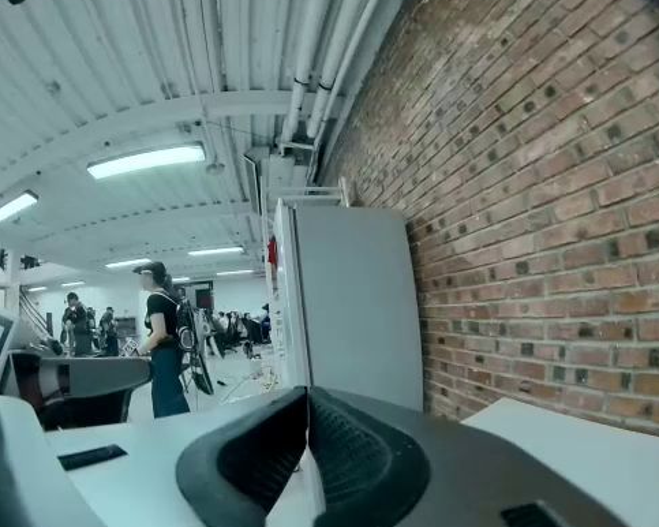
**Question:** Looking at this photo, is the spot at <412, 224> farther from the camera than the spot at <333, 273>?
**Answer:** yes

**Question:** Looking at this photo, is the spot at <235, 152> farther from the camera than the spot at <212, 209>?
**Answer:** no

**Question:** Estimate how far from the lens the spot at <326, 277> is. Measure in cm.
**Answer:** roughly 75.3 cm

**Question:** Please tell me the depth of the spot at <294, 223> as seen from the camera. Measure in cm.
**Answer:** roughly 76.4 cm

**Question:** Estimate the distance between the camera and the spot at <425, 139>. Measure in cm.
**Answer:** roughly 83.3 cm

